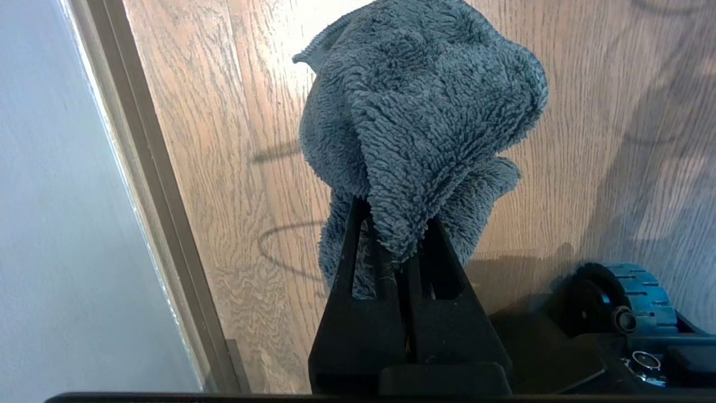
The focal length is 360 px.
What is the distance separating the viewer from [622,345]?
0.386 m

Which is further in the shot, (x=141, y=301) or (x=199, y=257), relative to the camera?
(x=199, y=257)

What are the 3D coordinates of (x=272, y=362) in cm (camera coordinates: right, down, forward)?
(-15.2, 27.0, 63.1)

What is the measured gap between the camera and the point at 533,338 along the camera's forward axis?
1.612 ft

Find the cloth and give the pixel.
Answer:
(419, 101)

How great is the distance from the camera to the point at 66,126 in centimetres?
34.6

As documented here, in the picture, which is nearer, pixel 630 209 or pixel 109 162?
pixel 109 162

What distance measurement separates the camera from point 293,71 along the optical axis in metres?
0.438

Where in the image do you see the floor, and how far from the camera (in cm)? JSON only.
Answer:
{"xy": [587, 111], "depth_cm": 45.1}

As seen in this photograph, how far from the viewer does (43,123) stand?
32.4 cm

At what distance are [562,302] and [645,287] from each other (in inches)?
5.78

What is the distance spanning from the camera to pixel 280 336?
23.87 inches

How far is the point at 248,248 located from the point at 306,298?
12.1 centimetres

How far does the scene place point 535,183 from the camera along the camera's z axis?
0.492 metres

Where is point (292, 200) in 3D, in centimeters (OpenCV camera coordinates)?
(-9.2, -0.9, 50.7)

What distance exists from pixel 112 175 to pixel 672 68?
2.158ft

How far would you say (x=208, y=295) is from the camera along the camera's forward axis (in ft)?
1.860

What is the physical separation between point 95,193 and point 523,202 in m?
0.521
